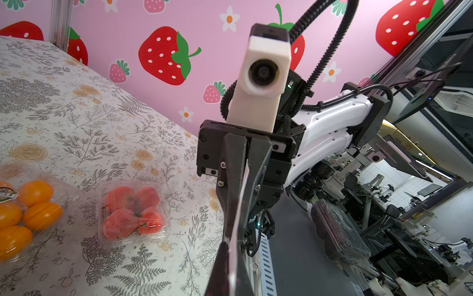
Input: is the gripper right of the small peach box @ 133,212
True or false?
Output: true
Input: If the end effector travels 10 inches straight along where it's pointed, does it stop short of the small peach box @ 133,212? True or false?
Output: false
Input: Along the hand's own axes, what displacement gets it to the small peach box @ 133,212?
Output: left by 5.8 inches, down by 3.9 inches, forward by 4.8 inches
